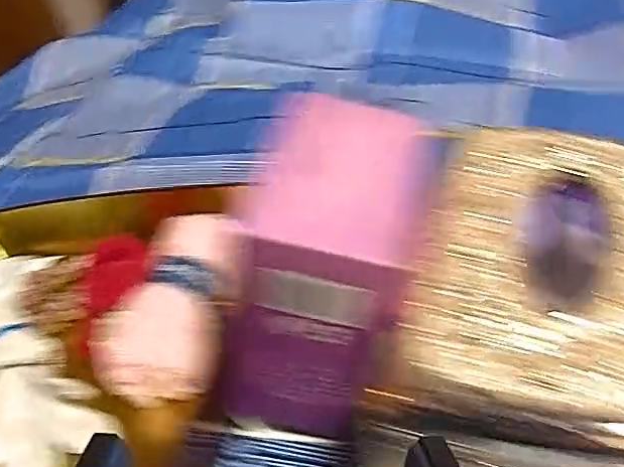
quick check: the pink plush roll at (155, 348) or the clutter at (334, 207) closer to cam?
the clutter
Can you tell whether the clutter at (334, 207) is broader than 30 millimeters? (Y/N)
Y
